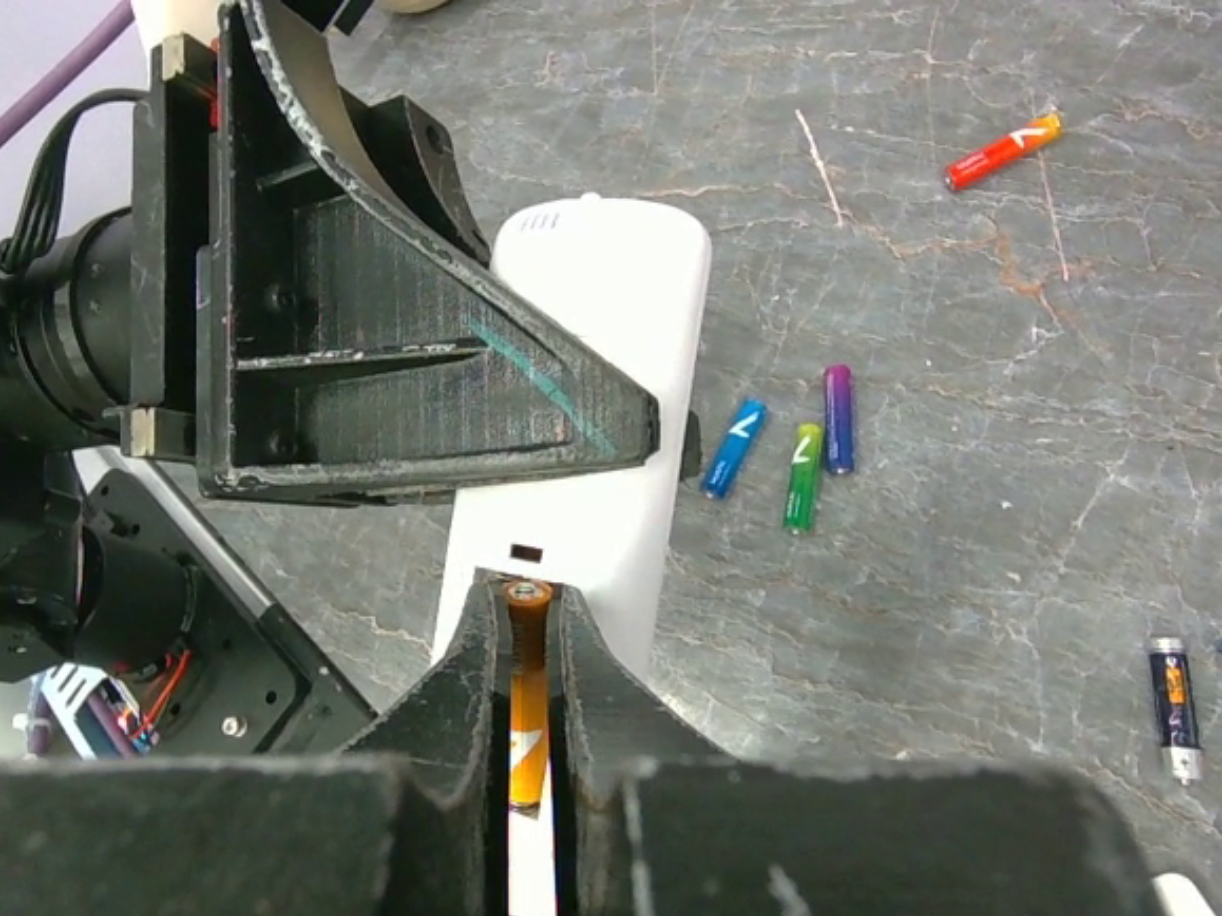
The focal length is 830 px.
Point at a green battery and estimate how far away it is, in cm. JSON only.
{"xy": [807, 463], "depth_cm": 31.5}
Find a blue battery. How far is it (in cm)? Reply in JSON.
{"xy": [750, 416], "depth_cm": 33.0}
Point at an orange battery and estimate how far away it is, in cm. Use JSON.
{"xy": [526, 596], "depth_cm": 14.5}
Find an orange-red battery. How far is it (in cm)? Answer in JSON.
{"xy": [976, 167], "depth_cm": 32.7}
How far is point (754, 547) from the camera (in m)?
0.321
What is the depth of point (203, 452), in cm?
15.8
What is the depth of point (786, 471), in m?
0.326
